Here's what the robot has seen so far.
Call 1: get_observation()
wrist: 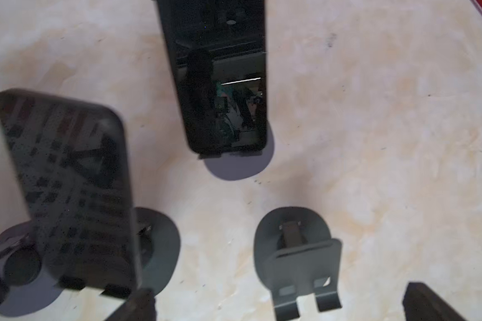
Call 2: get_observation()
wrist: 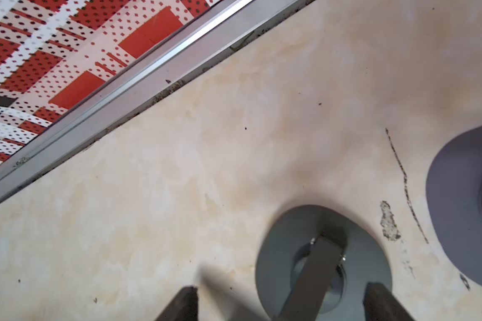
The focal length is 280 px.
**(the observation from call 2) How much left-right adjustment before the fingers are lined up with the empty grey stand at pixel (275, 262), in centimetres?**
0.2 cm left

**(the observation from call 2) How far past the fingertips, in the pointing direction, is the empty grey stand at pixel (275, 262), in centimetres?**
7.7 cm

